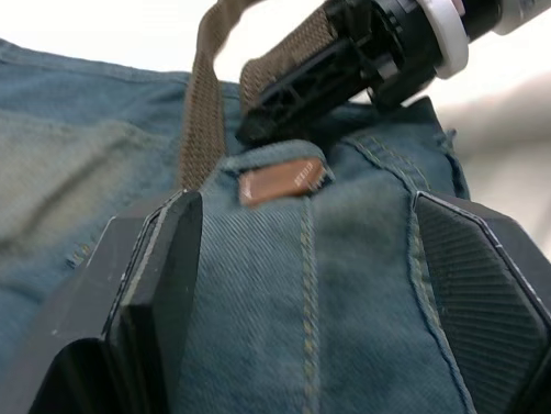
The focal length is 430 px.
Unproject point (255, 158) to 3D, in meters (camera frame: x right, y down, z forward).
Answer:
(-0.009, -0.022, 0.191)

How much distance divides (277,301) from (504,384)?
0.199 feet

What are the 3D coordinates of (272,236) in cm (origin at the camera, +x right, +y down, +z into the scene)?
(-0.1, 0.9, 13.8)

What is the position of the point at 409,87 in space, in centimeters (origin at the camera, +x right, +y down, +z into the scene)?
(6.5, -5.8, 20.3)

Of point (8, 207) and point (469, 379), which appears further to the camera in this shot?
point (8, 207)

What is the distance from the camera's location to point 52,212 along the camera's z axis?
8.88 inches

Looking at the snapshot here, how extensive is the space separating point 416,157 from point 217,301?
12.6 centimetres

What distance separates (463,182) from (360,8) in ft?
0.307

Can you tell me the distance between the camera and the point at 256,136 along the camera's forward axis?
21.7cm

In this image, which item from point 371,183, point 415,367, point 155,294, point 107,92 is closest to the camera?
point 155,294

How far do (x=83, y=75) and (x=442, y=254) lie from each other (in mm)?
323

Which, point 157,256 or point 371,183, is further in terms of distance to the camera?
point 371,183

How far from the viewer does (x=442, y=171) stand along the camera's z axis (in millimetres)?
189

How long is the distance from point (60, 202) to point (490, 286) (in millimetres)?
221

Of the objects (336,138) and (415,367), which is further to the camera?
(336,138)

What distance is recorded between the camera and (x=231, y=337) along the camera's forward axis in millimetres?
105

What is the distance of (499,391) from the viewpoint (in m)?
0.067

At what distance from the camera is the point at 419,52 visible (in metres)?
0.187

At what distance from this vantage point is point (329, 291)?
123 millimetres

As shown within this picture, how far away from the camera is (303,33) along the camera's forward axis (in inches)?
8.47

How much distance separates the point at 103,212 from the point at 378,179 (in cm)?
14.2

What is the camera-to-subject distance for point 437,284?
9.0 cm

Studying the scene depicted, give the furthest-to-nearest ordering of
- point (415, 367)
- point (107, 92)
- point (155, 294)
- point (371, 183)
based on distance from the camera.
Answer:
point (107, 92), point (371, 183), point (415, 367), point (155, 294)
